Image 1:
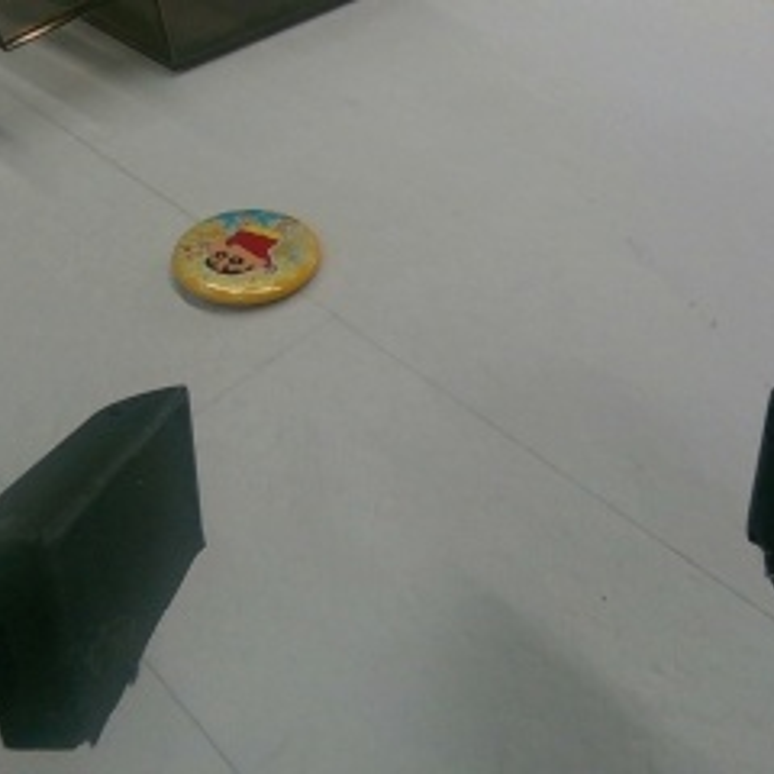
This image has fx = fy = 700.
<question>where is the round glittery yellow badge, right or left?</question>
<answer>Left</answer>
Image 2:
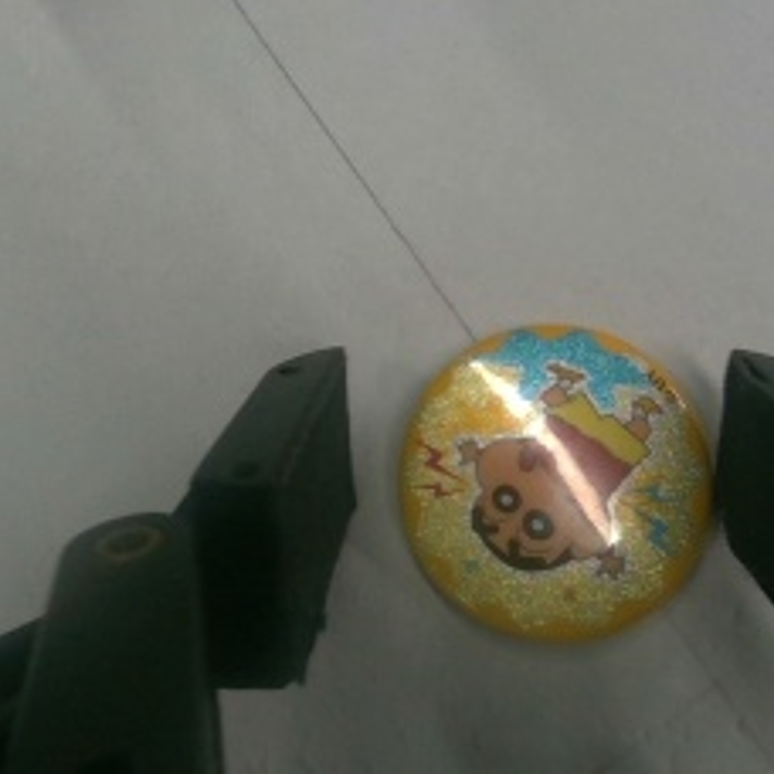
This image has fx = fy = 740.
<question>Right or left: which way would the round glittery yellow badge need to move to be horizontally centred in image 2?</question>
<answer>Left</answer>
